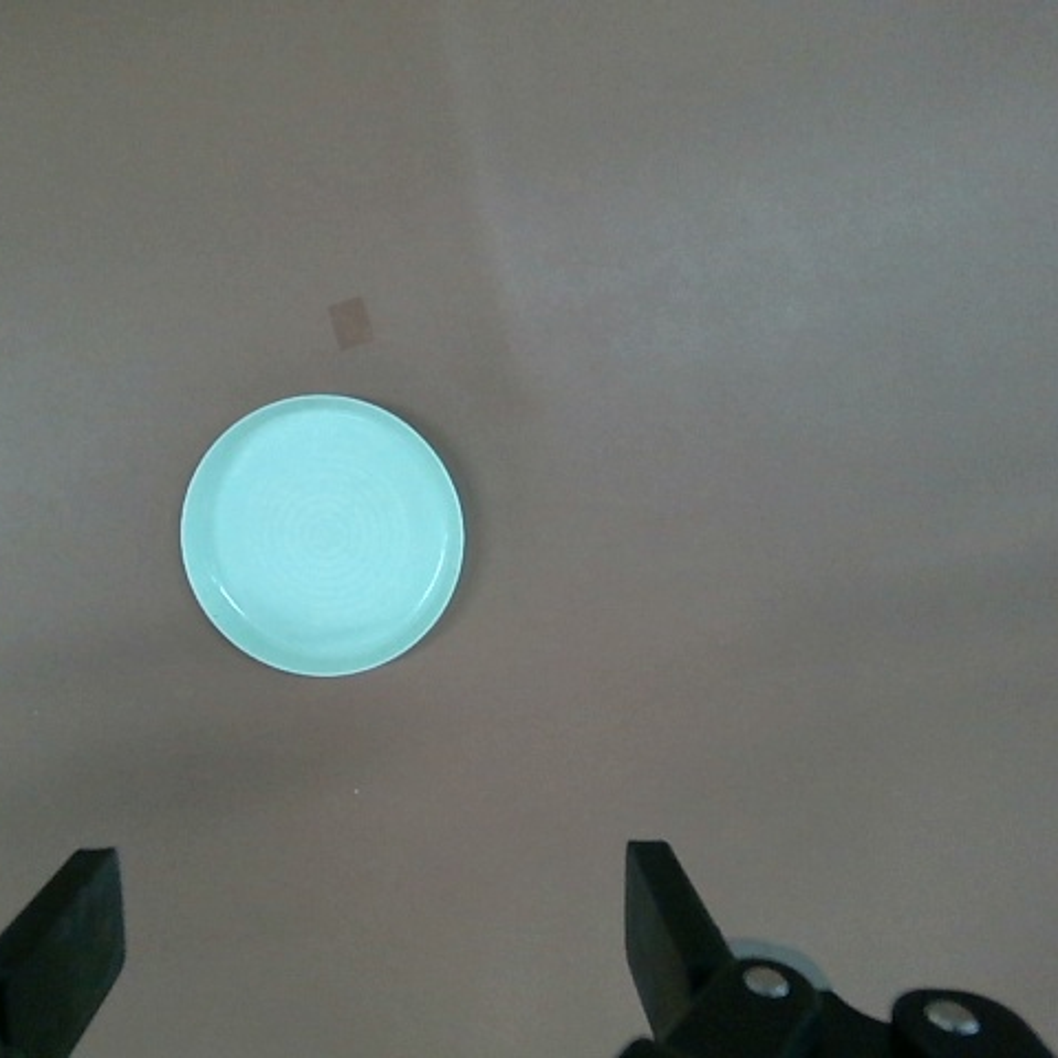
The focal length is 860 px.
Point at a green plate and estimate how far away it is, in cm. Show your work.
Pixel: (320, 536)
Opposite edges: (179, 535), (463, 535)
Span in the image = 463 - 179 = 284 px
True span ≈ 18.7 cm
Depth = focal length * true span / span in the image = 860 * 18.7 / 284 = 56.6 cm
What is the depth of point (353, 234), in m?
0.551
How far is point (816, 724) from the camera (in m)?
0.584
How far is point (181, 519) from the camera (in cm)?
56.1
